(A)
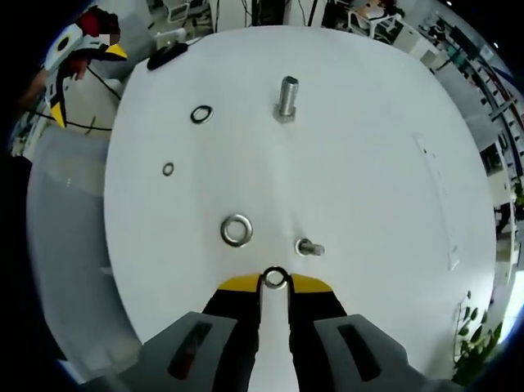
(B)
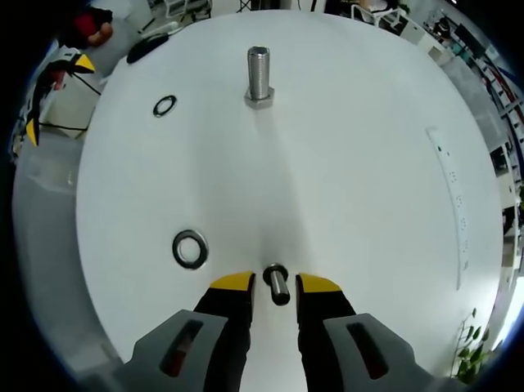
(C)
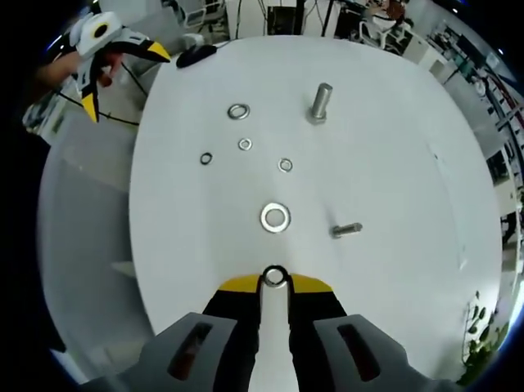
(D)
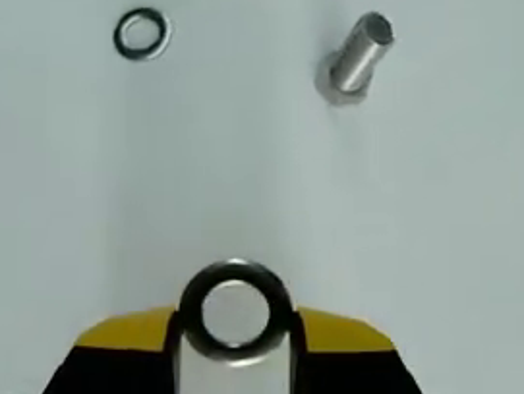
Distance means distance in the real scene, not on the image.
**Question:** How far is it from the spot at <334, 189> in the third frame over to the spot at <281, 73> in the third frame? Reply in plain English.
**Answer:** ~250 millimetres

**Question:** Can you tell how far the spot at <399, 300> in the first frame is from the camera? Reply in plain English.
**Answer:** Maybe 171 millimetres.

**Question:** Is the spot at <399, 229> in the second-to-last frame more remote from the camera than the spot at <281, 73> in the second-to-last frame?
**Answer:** no

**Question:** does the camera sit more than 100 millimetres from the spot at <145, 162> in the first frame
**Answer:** yes

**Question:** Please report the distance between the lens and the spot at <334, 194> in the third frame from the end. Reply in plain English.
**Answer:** Close to 151 millimetres.

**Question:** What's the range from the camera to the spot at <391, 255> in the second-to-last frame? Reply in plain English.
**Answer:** The depth is 186 millimetres.

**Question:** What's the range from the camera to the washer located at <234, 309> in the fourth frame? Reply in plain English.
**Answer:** It's roughly 211 millimetres from the lens.

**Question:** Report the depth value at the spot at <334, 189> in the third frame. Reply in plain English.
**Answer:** The camera is 209 millimetres from the spot at <334, 189> in the third frame.

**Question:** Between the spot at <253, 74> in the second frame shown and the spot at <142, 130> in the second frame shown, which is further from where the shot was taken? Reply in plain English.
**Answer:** the spot at <142, 130> in the second frame shown

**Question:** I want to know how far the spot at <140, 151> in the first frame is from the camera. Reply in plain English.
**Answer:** Its depth is about 204 millimetres.

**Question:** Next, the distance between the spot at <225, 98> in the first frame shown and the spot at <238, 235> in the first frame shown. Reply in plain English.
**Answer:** It's about 200 millimetres.

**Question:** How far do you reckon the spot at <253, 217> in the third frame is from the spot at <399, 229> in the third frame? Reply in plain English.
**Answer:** Approximately 207 millimetres.

